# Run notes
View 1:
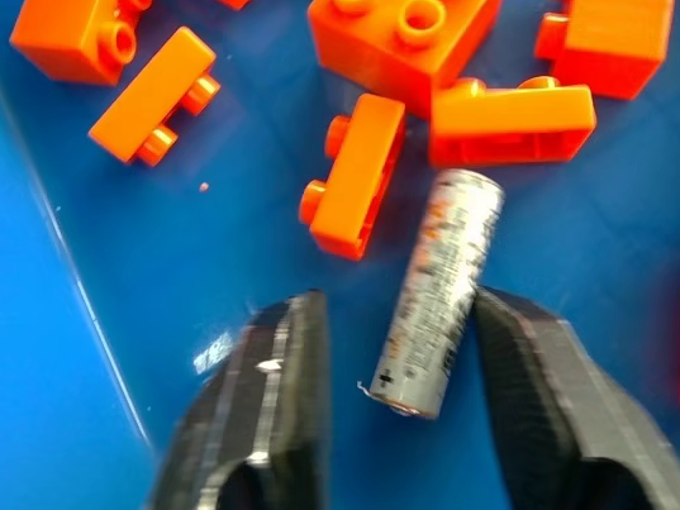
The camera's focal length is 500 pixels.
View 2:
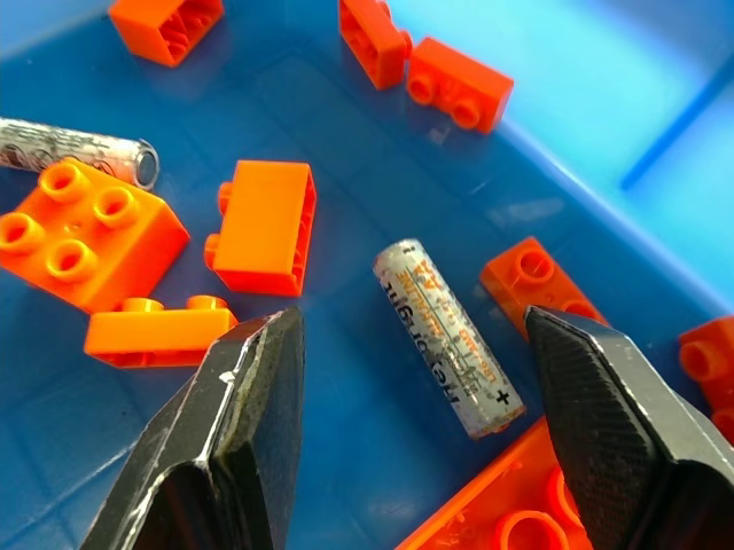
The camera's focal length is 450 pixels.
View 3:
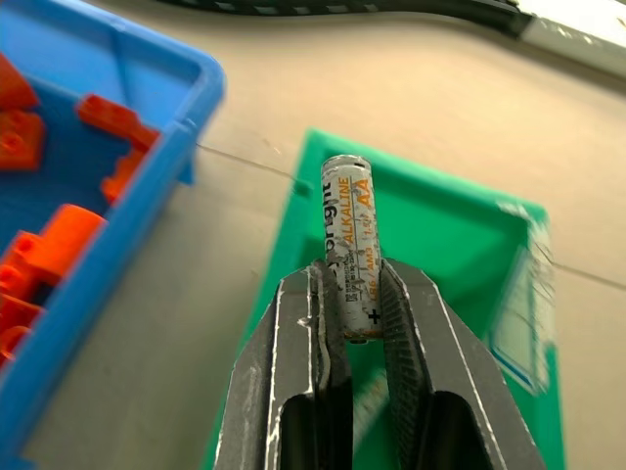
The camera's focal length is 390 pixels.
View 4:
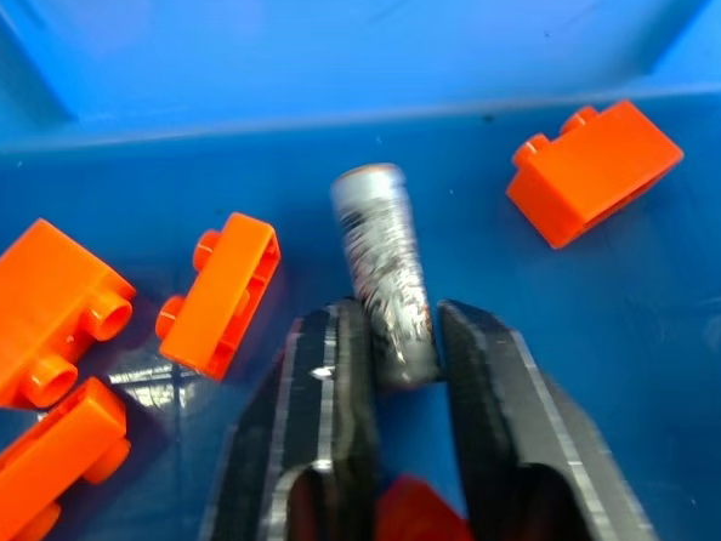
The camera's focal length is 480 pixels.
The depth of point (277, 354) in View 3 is 61 millimetres.
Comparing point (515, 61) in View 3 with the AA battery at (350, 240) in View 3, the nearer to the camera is the AA battery at (350, 240) in View 3.
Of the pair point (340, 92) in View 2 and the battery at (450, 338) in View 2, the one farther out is point (340, 92) in View 2.
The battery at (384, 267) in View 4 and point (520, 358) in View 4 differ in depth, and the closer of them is point (520, 358) in View 4.
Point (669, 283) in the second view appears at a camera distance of 122 millimetres.
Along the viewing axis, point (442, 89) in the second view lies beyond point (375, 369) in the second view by 24 millimetres.
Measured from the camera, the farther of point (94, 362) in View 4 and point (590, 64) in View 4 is point (590, 64) in View 4.
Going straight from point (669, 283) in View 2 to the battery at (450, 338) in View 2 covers 66 millimetres.
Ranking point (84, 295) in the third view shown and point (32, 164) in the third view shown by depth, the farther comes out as point (32, 164) in the third view shown.
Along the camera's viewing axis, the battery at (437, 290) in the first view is 96 millimetres out.
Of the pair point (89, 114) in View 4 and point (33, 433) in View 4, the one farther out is point (89, 114) in View 4.
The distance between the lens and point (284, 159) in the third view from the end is 143 millimetres.
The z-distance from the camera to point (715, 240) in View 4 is 112 millimetres.
